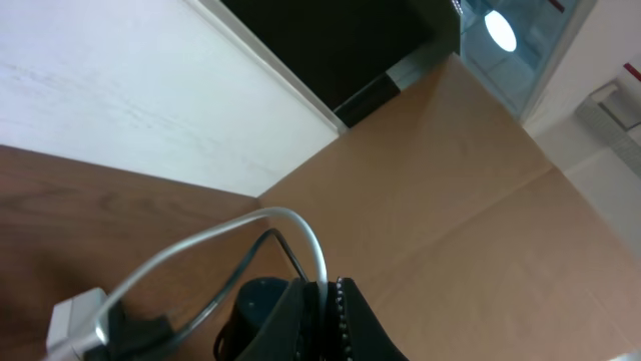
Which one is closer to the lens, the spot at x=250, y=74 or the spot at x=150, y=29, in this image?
spot at x=150, y=29

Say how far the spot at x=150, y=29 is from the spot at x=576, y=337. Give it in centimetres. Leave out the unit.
103

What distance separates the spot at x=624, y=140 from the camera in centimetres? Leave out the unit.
276

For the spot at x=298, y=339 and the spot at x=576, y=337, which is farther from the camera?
spot at x=576, y=337

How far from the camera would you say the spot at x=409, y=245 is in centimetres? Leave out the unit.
89

